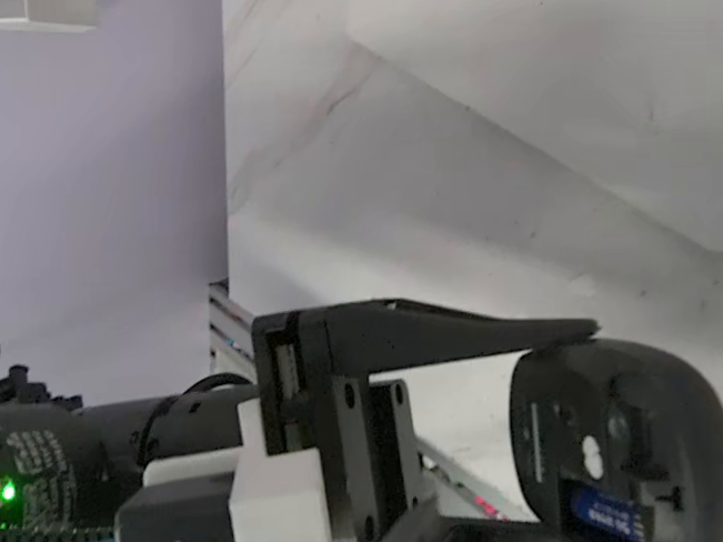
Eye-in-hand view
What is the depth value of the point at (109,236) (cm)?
75.2 cm

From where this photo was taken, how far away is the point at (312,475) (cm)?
16.5 cm

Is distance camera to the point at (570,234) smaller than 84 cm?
Yes

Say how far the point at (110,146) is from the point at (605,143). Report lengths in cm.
54.3 cm

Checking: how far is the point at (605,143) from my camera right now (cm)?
32.4 cm

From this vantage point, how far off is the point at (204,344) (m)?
0.835 m

